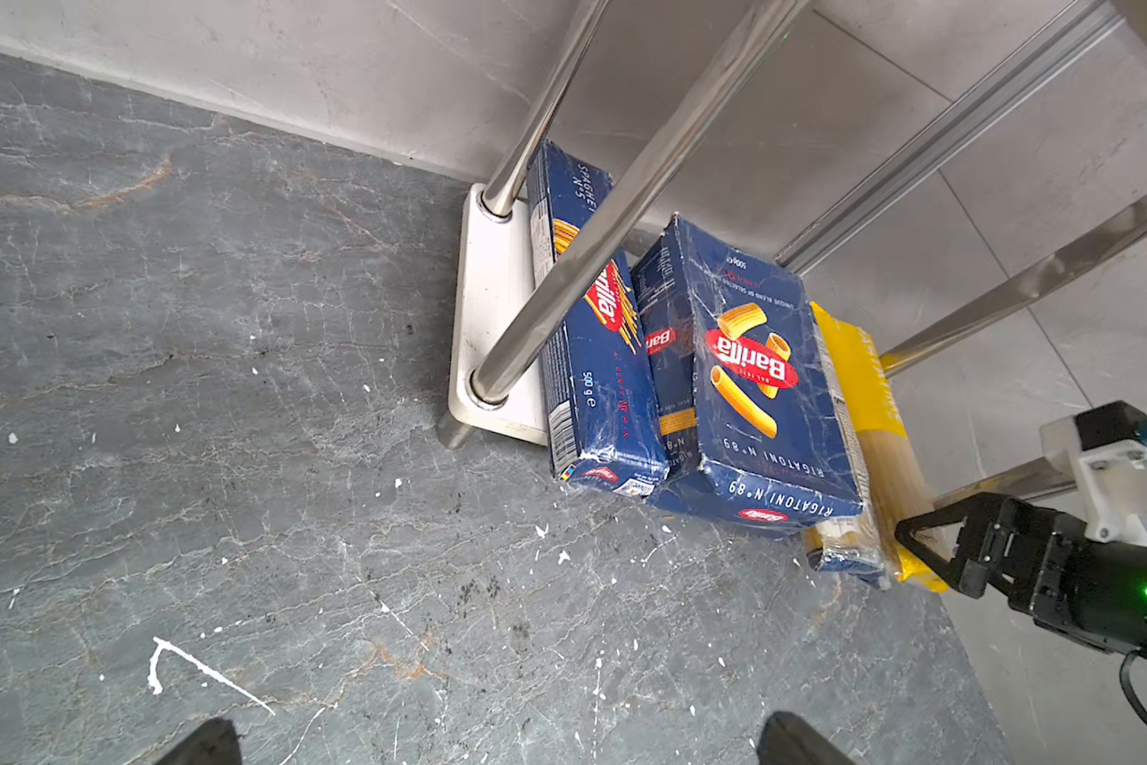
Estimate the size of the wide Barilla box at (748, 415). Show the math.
Actual size ≈ 21.2 cm
Edges: (736, 249), (757, 526)
Size in the image = √((757 − 736)² + (526 − 249)²) = 278 px
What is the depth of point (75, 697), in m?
0.246
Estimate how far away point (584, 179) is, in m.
0.422
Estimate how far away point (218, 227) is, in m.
0.374
